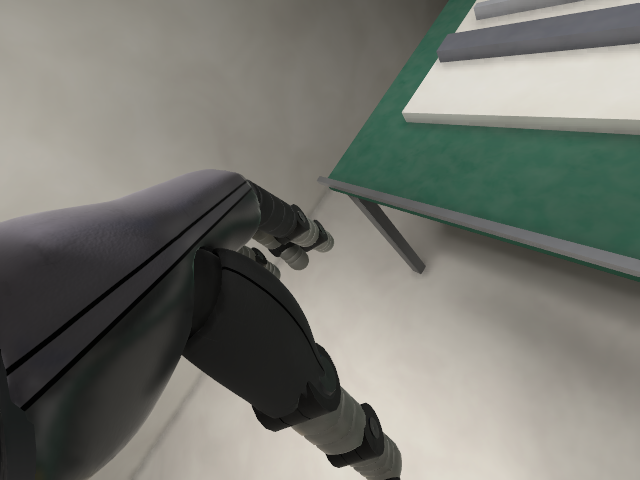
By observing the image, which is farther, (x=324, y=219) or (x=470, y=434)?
(x=324, y=219)

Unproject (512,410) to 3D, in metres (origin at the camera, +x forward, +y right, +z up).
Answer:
(1.142, 0.678, -0.601)

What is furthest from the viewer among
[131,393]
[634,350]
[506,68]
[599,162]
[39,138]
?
[39,138]

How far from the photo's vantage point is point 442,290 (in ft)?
4.889

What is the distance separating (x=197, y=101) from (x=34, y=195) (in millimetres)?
797

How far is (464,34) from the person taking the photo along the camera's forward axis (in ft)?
3.083

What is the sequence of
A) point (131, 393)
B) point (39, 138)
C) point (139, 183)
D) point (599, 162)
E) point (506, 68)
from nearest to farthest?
point (131, 393), point (599, 162), point (506, 68), point (39, 138), point (139, 183)

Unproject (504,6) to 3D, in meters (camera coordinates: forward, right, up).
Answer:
(0.923, 0.525, 0.665)

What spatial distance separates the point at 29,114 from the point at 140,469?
2058 millimetres

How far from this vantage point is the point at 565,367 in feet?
3.668

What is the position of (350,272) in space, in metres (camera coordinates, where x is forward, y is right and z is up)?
(1.837, 0.173, -0.184)

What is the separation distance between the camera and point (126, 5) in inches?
51.72

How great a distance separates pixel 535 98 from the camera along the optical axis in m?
0.748

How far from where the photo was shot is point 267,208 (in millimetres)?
138

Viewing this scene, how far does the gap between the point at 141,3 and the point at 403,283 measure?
1.686m

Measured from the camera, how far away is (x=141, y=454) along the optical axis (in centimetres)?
200.5

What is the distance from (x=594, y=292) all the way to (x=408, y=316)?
27.39 inches

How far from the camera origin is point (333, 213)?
84.80 inches

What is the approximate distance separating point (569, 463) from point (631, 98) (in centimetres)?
105.0

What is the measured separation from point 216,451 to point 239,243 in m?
2.085

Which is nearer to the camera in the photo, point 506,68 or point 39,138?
point 506,68

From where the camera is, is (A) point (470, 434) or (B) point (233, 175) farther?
(A) point (470, 434)

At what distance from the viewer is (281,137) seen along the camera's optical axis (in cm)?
194.1
